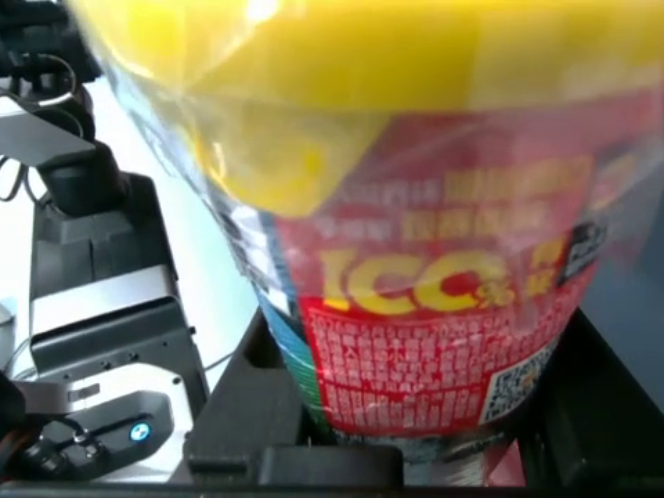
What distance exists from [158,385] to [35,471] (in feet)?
0.377

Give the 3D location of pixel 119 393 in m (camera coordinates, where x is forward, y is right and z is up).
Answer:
(0.470, -0.210, -0.144)

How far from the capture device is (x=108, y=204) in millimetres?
591

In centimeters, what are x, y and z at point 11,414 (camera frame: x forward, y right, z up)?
(40.5, -26.9, -14.0)

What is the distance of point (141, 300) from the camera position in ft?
1.633

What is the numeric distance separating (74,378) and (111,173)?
0.247 metres

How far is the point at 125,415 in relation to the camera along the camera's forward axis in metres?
0.460

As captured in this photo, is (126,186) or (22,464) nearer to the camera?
(22,464)

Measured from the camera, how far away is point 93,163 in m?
0.564

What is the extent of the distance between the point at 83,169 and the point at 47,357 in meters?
0.219

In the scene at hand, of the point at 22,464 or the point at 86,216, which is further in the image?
the point at 86,216

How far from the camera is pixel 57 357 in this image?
48.2 centimetres

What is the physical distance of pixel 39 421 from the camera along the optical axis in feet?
1.400

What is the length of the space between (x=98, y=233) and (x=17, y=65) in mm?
191

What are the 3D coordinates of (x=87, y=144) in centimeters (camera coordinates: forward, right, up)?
(54.9, -28.1, 12.1)

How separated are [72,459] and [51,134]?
34.1 centimetres

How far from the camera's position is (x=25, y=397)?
0.427m

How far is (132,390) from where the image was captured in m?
0.470

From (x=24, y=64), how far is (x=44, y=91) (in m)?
0.030

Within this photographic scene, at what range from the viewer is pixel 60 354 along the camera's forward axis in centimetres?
48.2
